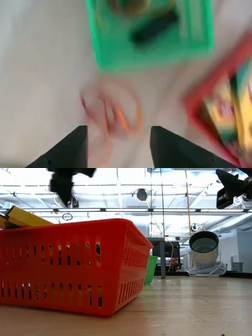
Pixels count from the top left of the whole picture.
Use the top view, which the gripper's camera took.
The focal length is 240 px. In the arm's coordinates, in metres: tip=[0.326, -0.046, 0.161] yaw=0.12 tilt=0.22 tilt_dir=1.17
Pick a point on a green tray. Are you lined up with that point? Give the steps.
Green tray: pixel (147, 10)
Where the gripper would land: (91, 86)
Offset right in the image ≈ 0.063 m
Offset up in the image ≈ 0.085 m
Image right, in the arm's axes = (cos(yaw), sin(yaw)) = (cos(0.12), sin(0.12)) = (0.993, 0.120)
Image up, in the arm's axes = (-sin(yaw), cos(yaw)) = (-0.120, 0.993)
Move = offset right * image right + offset up * image up = 0.063 * (0.993, 0.120) + 0.085 * (-0.120, 0.993) = (0.052, 0.092) m
Goal = tip + move = (0.326, -0.046) + (0.052, 0.092) = (0.378, 0.046) m
Length of the move = sqrt(0.052^2 + 0.092^2) = 0.106 m
Lined up (within 0.02 m)? 0.106 >= 0.02, so no
